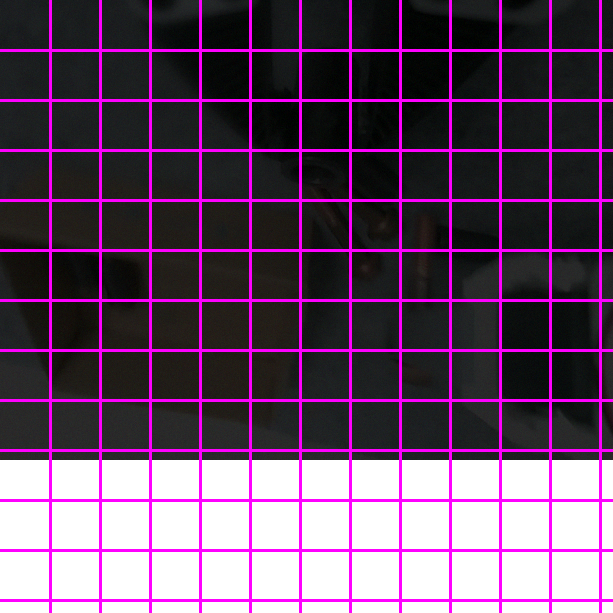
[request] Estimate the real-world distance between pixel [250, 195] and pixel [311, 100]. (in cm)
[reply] 11.9 cm.
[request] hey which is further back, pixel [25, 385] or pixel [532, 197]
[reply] Pixel [25, 385].
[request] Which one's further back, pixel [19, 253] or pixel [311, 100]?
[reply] Pixel [19, 253].
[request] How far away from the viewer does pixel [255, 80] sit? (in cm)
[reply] 9.5 cm.
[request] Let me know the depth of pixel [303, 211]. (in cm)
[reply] 23.7 cm.
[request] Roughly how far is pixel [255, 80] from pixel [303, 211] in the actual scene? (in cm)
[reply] 14.4 cm.
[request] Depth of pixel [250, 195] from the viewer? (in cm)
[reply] 23.3 cm.
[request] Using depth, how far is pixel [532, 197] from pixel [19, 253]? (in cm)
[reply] 26.0 cm.
